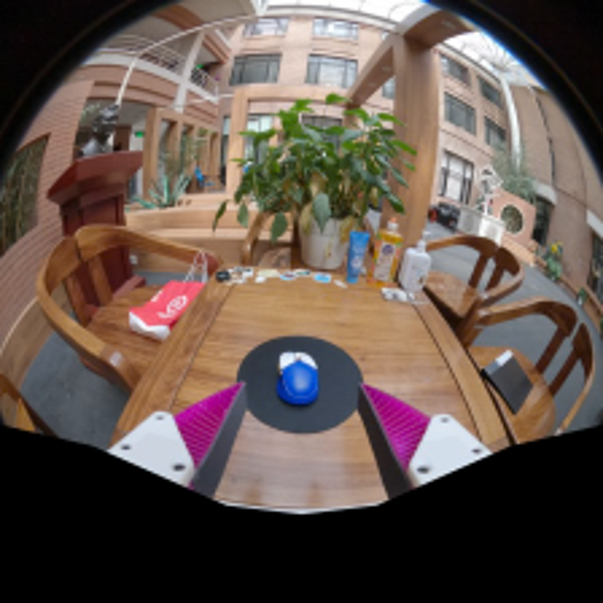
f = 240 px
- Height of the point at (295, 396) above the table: 2.4 centimeters
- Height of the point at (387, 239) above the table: 15.5 centimeters
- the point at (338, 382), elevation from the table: 0.0 centimeters
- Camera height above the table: 31.2 centimeters
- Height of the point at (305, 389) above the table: 3.1 centimeters
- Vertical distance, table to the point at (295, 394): 2.6 centimeters
